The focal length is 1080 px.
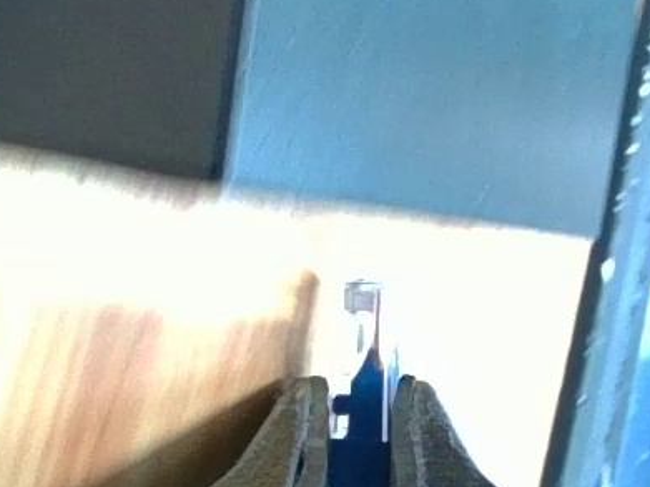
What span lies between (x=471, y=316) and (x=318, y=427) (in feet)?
0.36

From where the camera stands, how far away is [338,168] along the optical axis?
8.8cm

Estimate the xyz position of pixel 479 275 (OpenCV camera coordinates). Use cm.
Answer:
(3.4, 0.7, 23.5)

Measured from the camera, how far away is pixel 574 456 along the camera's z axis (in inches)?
15.71

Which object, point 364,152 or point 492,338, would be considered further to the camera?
point 492,338

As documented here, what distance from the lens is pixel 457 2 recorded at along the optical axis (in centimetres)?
10.8

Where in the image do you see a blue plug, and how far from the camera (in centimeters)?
(361,432), 14.0 centimeters

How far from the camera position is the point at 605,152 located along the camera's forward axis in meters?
0.20

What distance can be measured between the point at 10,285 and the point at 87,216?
0.01 metres

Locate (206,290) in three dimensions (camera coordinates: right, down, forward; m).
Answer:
(-0.013, 0.005, 0.124)

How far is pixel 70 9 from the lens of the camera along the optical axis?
7.6 cm

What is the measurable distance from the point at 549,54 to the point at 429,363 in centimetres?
8.0

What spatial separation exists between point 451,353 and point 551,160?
0.244 ft

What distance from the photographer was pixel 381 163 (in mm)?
96

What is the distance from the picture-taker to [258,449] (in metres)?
0.12

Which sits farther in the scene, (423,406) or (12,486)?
(423,406)

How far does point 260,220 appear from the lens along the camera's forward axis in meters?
0.13

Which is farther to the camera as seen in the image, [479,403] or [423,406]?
[479,403]
